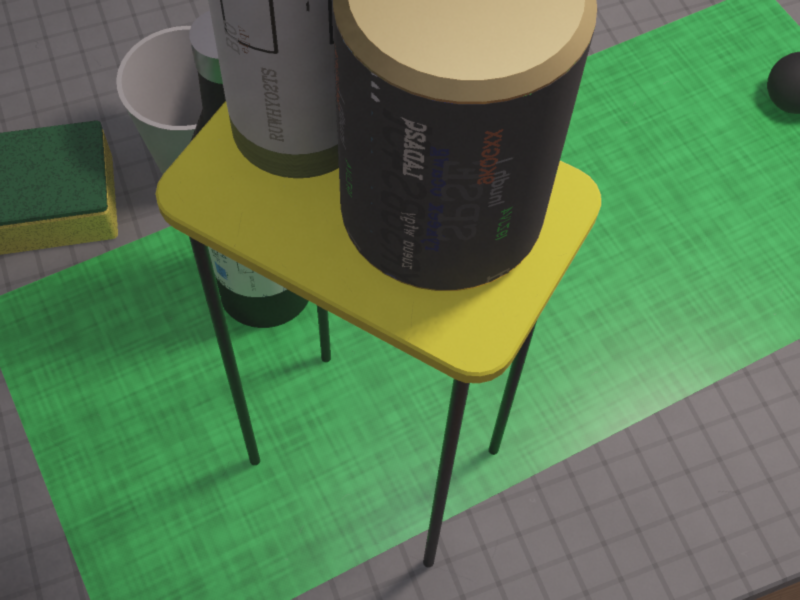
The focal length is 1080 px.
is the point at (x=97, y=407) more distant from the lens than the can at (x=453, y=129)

yes

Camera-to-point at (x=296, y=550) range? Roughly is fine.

24 inches

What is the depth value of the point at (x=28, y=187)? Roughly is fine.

27 inches

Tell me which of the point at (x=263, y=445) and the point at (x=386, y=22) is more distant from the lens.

the point at (x=263, y=445)

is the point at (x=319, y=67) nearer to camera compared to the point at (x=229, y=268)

yes

